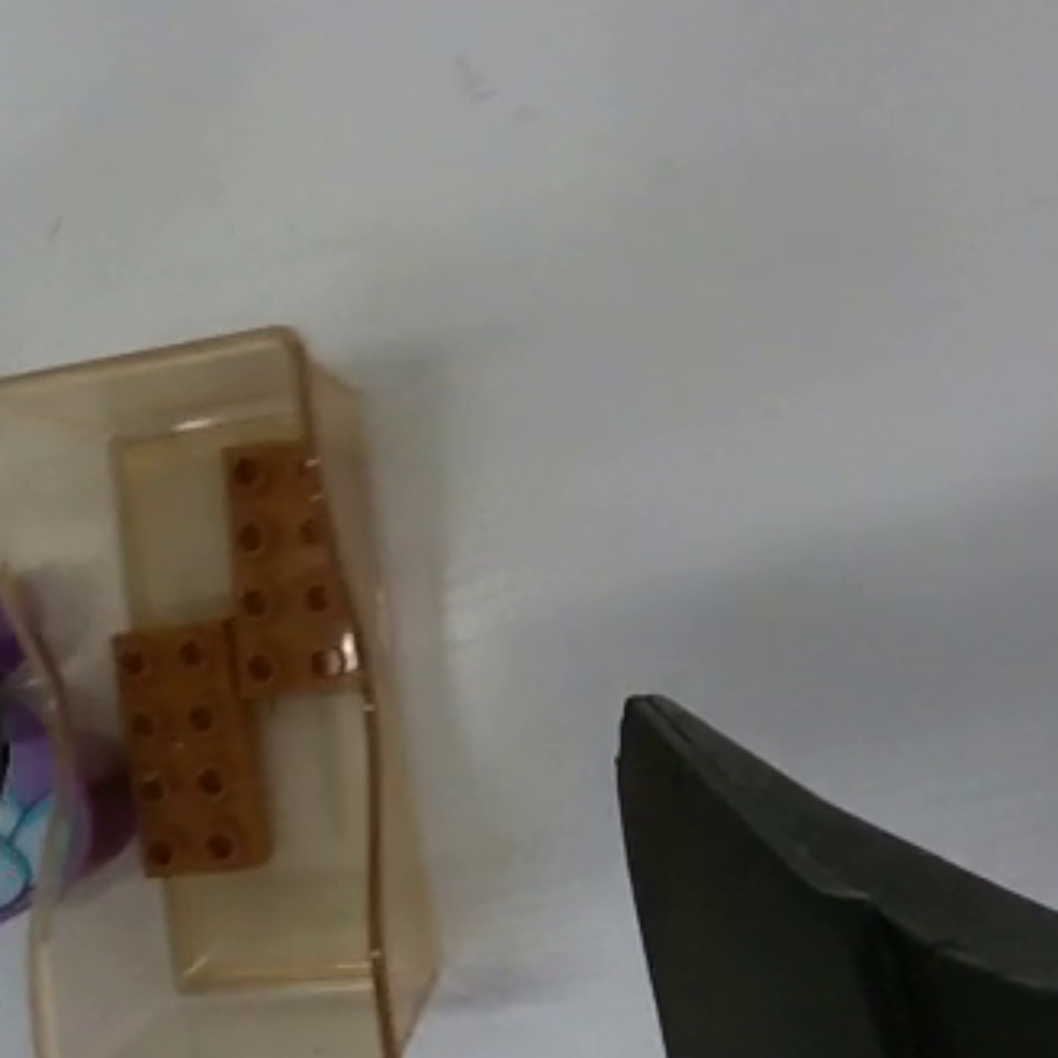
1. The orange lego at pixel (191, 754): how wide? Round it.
~3 centimeters
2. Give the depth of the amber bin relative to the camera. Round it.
~32 centimeters
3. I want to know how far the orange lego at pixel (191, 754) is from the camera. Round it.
~32 centimeters
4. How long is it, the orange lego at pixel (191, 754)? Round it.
~6 centimeters
